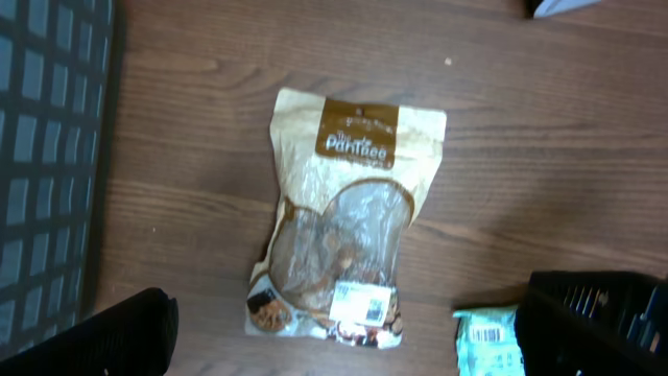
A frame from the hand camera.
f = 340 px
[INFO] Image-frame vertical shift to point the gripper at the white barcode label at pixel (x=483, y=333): down
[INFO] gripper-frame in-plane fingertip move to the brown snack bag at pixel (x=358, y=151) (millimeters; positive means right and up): [18, -29]
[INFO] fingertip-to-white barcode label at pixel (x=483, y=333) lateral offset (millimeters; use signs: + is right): 137
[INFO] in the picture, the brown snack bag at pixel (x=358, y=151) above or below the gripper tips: above
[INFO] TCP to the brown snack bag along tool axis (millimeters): 210
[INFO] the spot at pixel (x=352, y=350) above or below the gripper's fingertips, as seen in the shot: below
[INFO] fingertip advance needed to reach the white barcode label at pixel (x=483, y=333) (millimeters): 153
